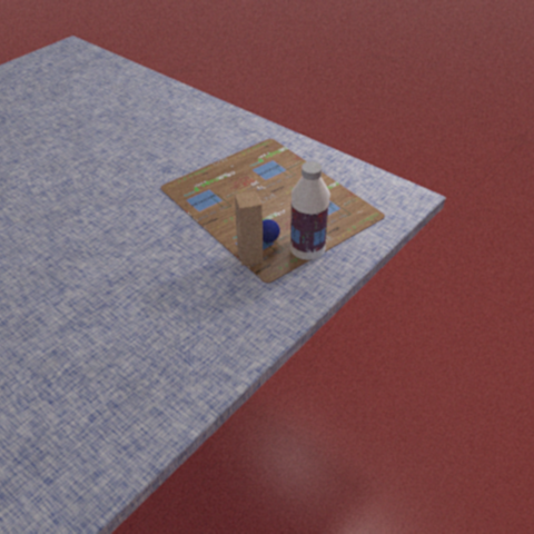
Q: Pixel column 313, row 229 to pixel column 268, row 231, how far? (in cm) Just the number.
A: 8.3
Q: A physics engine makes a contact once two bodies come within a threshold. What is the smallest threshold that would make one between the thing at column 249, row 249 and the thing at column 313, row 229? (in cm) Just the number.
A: 5.1
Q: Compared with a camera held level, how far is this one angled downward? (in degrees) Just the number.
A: 44
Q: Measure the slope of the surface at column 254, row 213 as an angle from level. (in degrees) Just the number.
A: 90
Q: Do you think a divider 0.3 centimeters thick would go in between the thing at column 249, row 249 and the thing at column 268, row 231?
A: yep
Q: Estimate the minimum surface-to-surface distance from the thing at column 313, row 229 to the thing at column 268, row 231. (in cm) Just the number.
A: 1.9
